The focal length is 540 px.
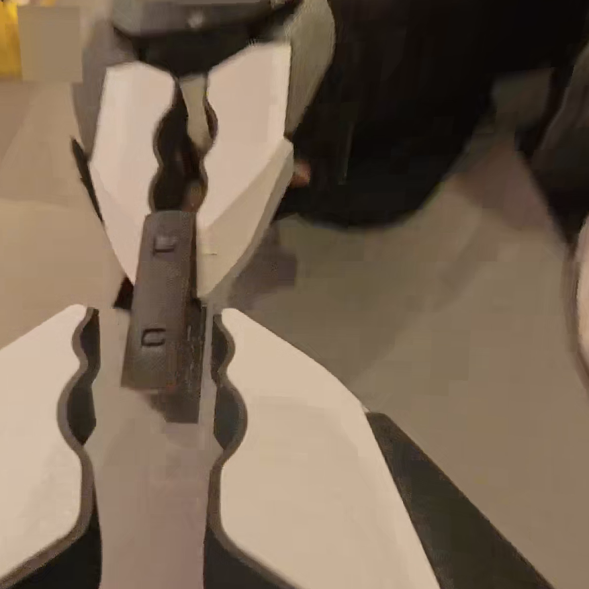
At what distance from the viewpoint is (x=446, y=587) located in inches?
2.72

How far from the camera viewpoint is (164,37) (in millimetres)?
199

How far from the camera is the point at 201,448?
0.262 meters

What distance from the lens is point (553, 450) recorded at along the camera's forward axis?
27.1cm

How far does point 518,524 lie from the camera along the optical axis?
0.251 m

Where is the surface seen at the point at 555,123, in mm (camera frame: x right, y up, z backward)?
(129, 87, -344)

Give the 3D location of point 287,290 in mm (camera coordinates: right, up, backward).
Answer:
(-8, 1, -320)

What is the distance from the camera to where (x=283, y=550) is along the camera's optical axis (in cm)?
6.8

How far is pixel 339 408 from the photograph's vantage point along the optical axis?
9.8 cm

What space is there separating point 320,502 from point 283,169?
120mm

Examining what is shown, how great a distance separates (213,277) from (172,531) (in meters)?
0.143

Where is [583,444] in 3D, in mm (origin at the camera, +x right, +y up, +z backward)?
(121, -69, -273)

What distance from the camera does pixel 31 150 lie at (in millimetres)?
393

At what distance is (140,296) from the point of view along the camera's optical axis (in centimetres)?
14.1
